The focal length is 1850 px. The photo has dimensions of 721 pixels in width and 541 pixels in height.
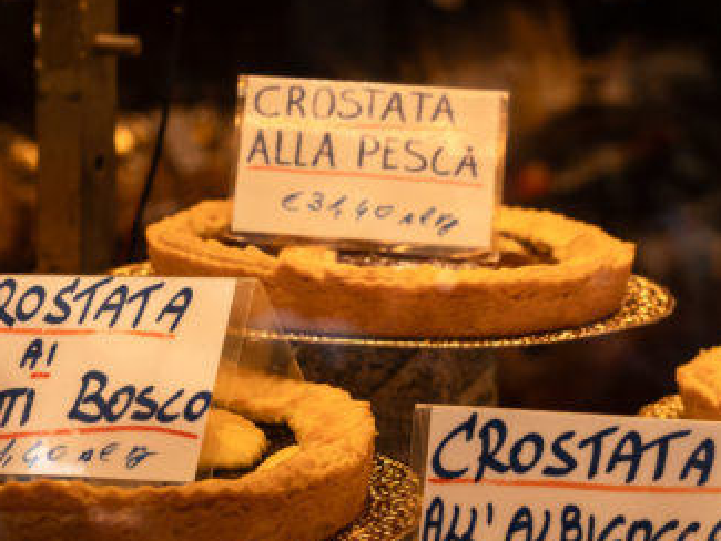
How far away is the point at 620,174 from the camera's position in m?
3.61

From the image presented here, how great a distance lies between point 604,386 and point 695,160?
99.3 inches

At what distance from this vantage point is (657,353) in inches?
67.0

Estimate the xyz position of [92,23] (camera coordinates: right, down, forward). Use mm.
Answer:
(-215, -198, 1475)

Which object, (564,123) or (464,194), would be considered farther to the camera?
(564,123)

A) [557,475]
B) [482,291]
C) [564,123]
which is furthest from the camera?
[564,123]

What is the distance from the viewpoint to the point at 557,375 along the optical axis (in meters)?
1.73

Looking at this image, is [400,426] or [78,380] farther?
[400,426]

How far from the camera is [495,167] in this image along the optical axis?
1.37 m

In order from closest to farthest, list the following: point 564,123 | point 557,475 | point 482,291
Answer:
1. point 557,475
2. point 482,291
3. point 564,123

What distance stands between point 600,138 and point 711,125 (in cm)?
62

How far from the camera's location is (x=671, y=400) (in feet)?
4.32

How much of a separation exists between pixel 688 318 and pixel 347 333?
4.39 ft

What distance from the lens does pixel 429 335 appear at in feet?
4.13

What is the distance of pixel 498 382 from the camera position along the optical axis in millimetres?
1381

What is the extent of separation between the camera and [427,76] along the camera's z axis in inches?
125

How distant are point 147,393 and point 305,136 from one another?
426 mm

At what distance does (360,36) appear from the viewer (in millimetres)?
2981

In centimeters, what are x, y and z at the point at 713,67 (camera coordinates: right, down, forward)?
(81, -47, 437)

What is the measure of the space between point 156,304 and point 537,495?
243mm

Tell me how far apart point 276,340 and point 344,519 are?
0.17m

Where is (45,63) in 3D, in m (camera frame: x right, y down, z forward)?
(-0.25, -0.17, 1.48)
